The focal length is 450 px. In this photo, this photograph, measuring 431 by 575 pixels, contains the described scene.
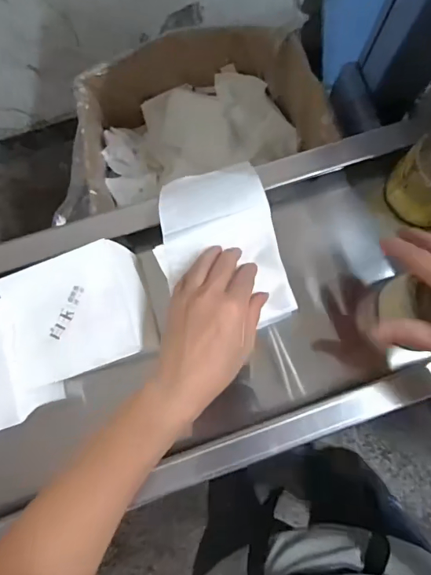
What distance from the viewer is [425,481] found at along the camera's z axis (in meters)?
1.386

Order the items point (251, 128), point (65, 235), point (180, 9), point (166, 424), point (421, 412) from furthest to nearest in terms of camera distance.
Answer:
point (421, 412) > point (180, 9) > point (251, 128) > point (65, 235) > point (166, 424)

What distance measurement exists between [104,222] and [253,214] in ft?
0.552

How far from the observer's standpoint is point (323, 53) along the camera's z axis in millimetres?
1321

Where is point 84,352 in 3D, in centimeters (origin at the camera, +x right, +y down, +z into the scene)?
(-12.4, 5.9, 43.8)

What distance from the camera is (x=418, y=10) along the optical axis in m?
0.566

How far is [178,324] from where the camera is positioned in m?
0.382

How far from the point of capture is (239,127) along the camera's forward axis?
0.943 meters

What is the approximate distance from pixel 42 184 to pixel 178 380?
1.488 m

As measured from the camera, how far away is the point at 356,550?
1.763ft

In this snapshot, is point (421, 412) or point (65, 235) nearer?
point (65, 235)

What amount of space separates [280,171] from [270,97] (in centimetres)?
41.4

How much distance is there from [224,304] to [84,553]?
0.701 feet

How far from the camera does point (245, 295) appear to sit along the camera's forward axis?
399 millimetres

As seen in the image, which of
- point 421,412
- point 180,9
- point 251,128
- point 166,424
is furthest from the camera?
point 421,412

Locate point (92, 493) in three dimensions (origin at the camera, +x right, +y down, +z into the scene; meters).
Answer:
(-0.094, 0.156, 0.363)

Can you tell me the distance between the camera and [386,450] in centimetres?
140.9

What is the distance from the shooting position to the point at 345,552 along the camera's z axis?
1.762 ft

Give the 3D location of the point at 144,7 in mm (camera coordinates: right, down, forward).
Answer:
(-189, -757, 1142)

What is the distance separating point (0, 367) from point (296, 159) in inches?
17.38

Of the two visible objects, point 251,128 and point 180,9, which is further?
point 180,9

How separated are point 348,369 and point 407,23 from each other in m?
0.516

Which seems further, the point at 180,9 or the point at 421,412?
the point at 421,412
